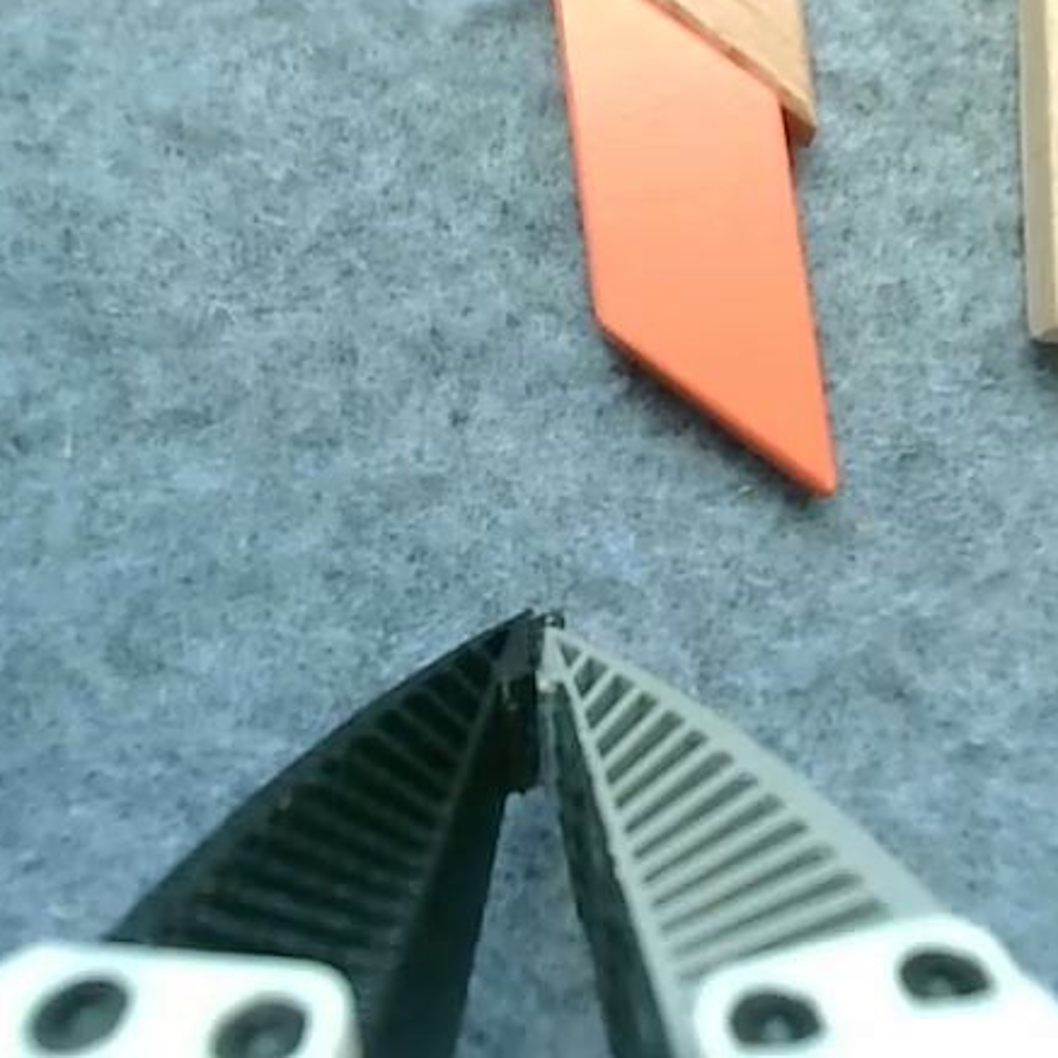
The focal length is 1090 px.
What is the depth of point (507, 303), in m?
0.137
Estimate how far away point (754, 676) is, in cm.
13.3
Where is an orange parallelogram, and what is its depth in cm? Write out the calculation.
Pixel: (691, 223)
Edges: (585, 231), (796, 199)
Size in pixels = √((796 - 585)² + (231 - 199)²) = 213 px
Real size ≈ 2.5 cm
Depth = focal length × real size / size in pixels = 1090 × 2.5 / 213 = 12.8 cm
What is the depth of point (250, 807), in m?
0.094
